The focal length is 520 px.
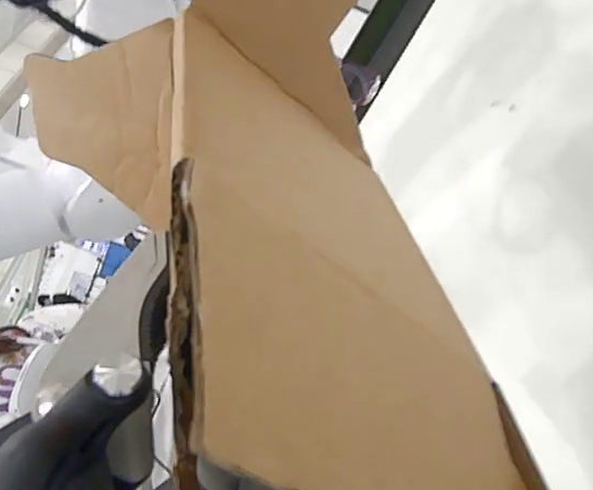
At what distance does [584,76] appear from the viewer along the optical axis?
0.30 metres

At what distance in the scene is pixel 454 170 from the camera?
400mm

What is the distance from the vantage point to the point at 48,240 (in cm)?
48.4

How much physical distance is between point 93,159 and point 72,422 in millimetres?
87

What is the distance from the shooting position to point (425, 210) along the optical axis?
0.42 meters

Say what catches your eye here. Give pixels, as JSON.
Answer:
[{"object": "panel", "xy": [300, 285]}]

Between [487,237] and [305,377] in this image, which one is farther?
[487,237]

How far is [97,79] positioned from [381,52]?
0.99 meters

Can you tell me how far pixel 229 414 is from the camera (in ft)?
0.21

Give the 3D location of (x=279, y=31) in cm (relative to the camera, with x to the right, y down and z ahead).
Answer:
(-0.5, -5.9, 13.9)

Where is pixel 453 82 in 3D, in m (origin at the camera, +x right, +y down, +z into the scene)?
(0.126, -0.133, 0.433)

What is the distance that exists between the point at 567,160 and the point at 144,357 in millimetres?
283

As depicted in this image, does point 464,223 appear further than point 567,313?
Yes

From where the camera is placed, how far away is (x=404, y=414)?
8.7cm

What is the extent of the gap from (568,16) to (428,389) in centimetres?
31.7

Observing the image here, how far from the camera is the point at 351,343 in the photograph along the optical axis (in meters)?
0.09

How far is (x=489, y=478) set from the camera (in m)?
0.10
